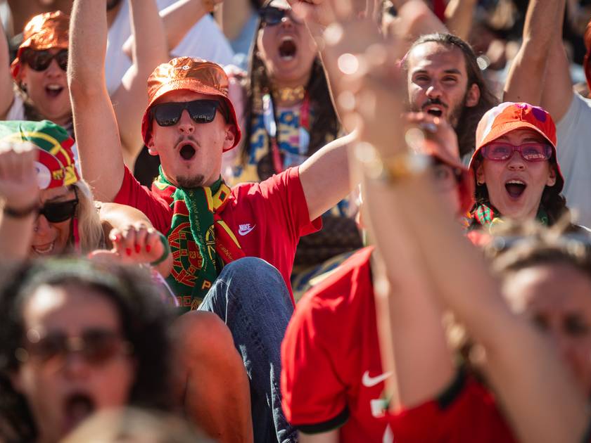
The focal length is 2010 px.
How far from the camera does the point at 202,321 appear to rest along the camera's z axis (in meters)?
6.47

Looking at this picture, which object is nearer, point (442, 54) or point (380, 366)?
point (380, 366)

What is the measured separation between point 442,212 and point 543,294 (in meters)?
0.53

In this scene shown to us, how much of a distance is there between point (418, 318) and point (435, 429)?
1.28 ft

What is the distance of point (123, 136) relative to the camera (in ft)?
31.4

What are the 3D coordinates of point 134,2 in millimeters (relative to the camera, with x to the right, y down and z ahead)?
(-769, -1043, 9540)

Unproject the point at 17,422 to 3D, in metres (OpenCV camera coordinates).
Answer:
(-0.64, 0.46, 4.59)

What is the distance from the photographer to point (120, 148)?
27.0 feet

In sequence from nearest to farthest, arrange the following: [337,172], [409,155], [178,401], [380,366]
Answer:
[409,155] < [380,366] < [178,401] < [337,172]

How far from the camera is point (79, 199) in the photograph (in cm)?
701

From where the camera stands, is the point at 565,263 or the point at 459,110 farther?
the point at 459,110

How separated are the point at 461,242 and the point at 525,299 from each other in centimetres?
48

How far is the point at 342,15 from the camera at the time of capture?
13.8 feet

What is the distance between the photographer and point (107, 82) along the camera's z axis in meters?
10.6

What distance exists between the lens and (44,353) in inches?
169

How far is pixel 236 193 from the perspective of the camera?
8278mm

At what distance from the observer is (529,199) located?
7877mm

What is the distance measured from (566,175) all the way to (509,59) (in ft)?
12.8

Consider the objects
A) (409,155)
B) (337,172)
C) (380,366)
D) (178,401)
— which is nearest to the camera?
(409,155)

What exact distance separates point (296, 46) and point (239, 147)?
663 millimetres

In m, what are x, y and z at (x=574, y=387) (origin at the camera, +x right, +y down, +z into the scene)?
(0.55, 0.33, 3.97)

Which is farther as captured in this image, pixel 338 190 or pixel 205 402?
pixel 338 190

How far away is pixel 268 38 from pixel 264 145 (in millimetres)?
649
